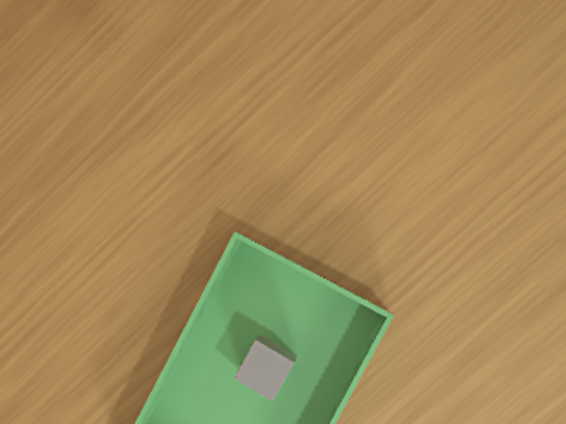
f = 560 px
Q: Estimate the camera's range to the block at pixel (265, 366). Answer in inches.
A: 15.6 inches
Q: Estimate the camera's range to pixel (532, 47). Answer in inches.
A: 17.4 inches
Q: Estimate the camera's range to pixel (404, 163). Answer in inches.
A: 17.4 inches
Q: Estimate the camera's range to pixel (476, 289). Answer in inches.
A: 16.8 inches
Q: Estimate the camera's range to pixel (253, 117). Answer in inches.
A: 17.8 inches
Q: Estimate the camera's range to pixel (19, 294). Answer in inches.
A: 17.8 inches
